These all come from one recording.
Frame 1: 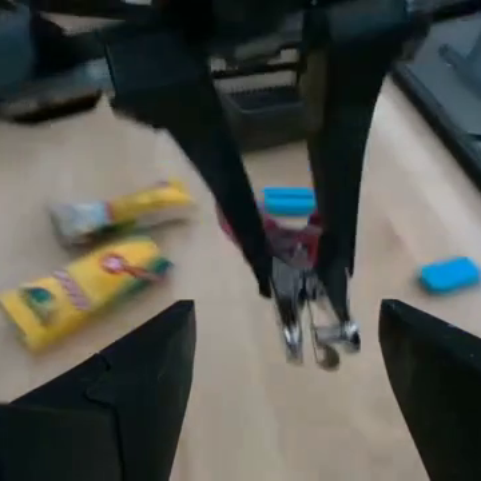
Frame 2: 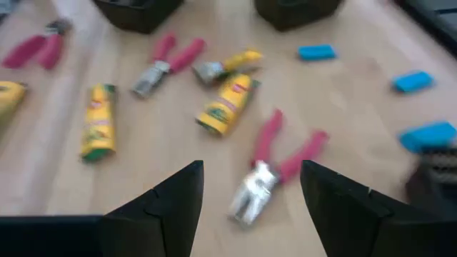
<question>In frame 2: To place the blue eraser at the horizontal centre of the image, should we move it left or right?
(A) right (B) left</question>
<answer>B</answer>
